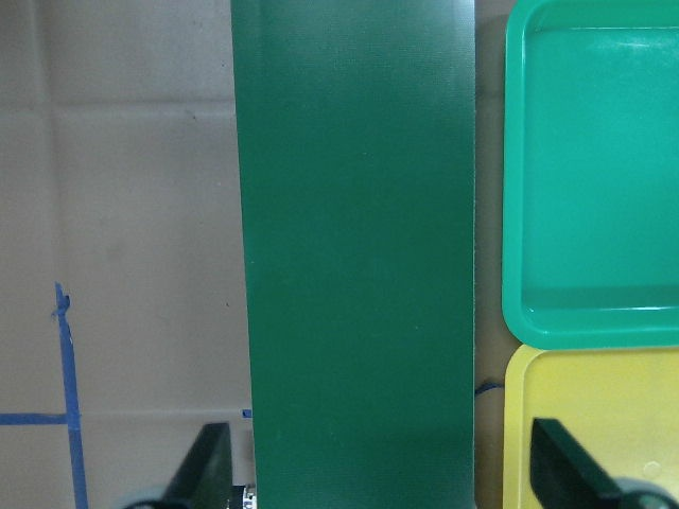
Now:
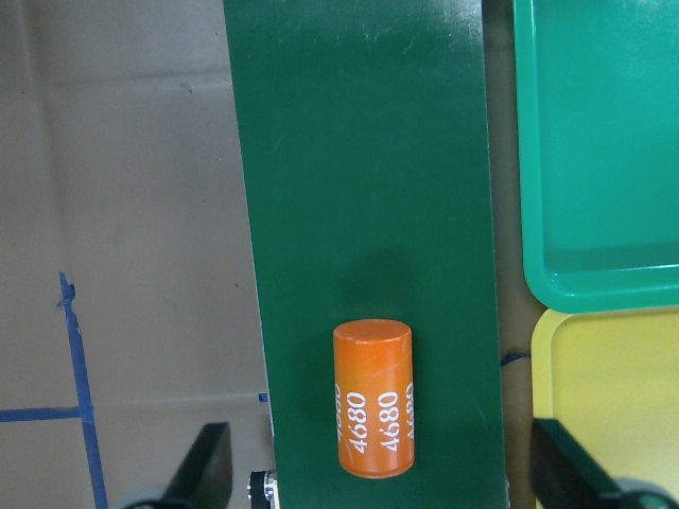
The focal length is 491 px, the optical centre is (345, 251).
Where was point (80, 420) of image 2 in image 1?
[66, 427]
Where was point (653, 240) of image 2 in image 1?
[625, 283]
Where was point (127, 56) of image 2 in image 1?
[136, 80]
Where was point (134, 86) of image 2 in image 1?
[140, 109]
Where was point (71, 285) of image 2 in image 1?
[66, 296]
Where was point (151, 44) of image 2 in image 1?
[159, 70]
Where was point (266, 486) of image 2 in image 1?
[245, 500]
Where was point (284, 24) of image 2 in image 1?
[288, 67]
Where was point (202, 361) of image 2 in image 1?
[189, 375]
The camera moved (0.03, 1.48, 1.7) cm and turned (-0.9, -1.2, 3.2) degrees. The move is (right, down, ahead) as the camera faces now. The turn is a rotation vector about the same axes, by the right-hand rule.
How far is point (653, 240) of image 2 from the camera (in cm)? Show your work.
Same point in image 1: (625, 283)
Lens distortion: small
Without the rotation = (625, 283) rotated by (0.9, 1.2, -3.2) degrees = (640, 259)
Parallax in y = 259 - 240 = 19 px
Pixels from centre = 259 - 251 = 8 px
Depth = (focal length * move down - pixels from centre * move ahead) / parallax = (491 * 1.48 - 8 * 1.7) / 19 = (726.68 - 13.6) / 19 = 713.08 / 19 = 37.5 cm
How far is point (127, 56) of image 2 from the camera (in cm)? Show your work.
Same point in image 1: (136, 80)
Lens distortion: small
Without the rotation = (136, 80) rotated by (0.9, 1.2, -3.2) degrees = (138, 85)
Parallax in y = 85 - 56 = 29 px
Pixels from centre = 85 - 251 = -166 px
Depth = (focal length * move down - pixels from centre * move ahead) / parallax = (491 * 1.48 - (-166) * 1.7) / 29 = (726.68 - (-282.2)) / 29 = 1008.88 / 29 = 34.8 cm
